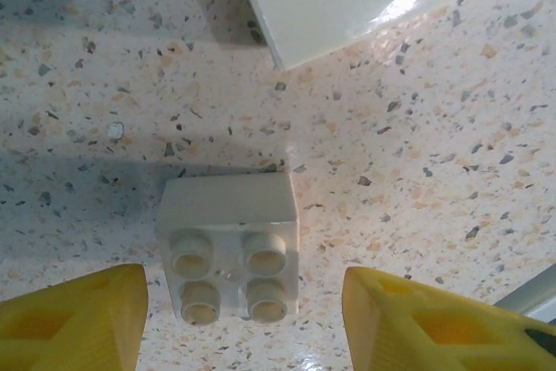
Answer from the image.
Determine whether the small cream brick at (230, 249) is narrower than 0.8 inches. -> No.
Can you tell how far the small cream brick at (230, 249) is from the camera? No need to be exact. Reply in plain English. -> The estimated depth of the small cream brick at (230, 249) from the camera is 3 inches.
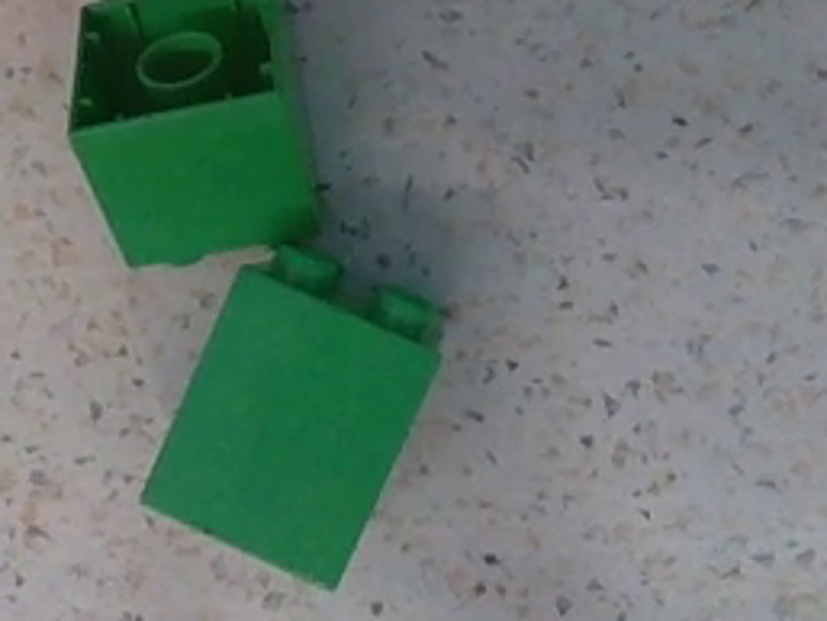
Determine whether the tipped green brick at (291, 423) is narrower than 2 inches. -> Yes.
Can you tell how far the tipped green brick at (291, 423) is from the camera? No need to be exact. Reply in plain English. -> The estimated depth of the tipped green brick at (291, 423) from the camera is 7 inches.
